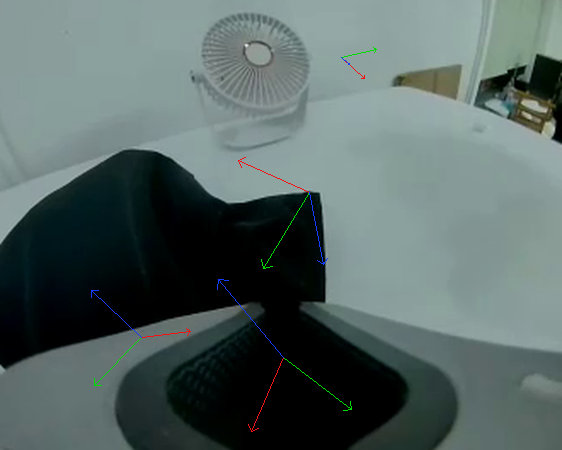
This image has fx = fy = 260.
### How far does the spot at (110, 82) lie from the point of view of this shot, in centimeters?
35.9

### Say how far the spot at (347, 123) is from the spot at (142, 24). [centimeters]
40.1

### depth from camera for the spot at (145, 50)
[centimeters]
35.9

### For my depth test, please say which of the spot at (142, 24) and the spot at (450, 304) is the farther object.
spot at (142, 24)

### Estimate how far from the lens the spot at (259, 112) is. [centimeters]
29.0

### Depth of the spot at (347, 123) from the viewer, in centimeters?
39.3

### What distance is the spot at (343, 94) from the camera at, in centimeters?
67.1

